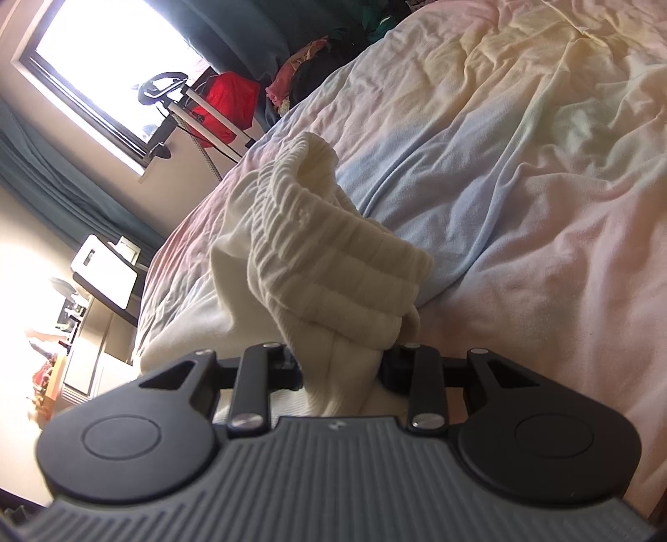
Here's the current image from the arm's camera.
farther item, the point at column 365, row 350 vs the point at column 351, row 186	the point at column 351, row 186
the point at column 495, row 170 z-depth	8.4 inches
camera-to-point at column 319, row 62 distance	38.3 inches
